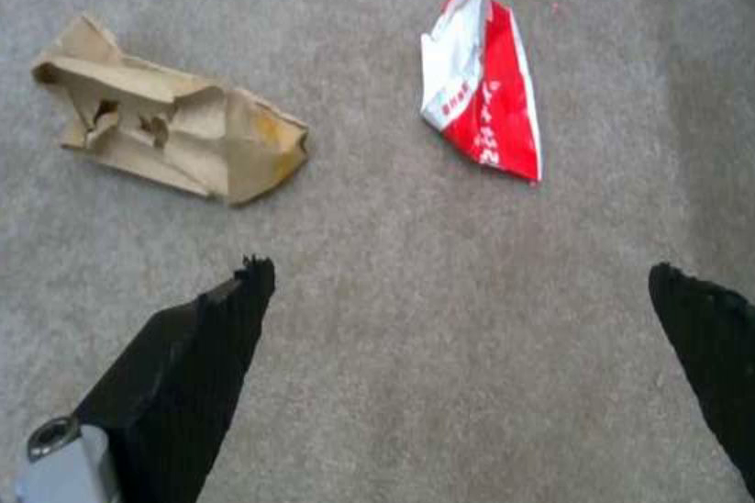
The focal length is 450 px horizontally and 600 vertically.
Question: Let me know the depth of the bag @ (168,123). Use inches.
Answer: Approximately 12.3 in.

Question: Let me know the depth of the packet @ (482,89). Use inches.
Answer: Approximately 14.2 in.

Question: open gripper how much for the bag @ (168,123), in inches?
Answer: Roughly 3.1 in.

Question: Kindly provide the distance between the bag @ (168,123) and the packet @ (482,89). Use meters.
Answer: Straight line: 0.235 m.

